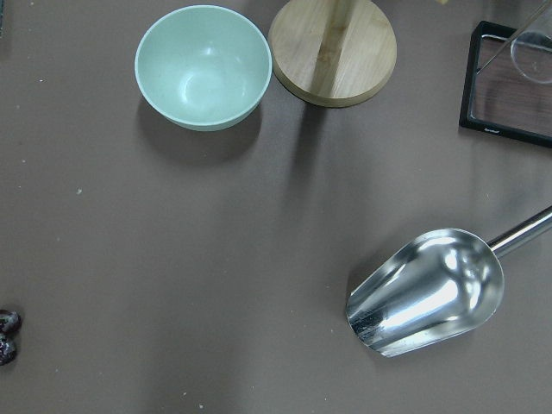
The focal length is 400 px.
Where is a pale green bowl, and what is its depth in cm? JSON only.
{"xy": [203, 60], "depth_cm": 44.1}
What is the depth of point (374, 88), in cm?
45.0
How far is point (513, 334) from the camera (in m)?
0.40
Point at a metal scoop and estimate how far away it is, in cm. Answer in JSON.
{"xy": [440, 288], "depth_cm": 38.7}
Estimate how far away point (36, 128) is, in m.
0.43
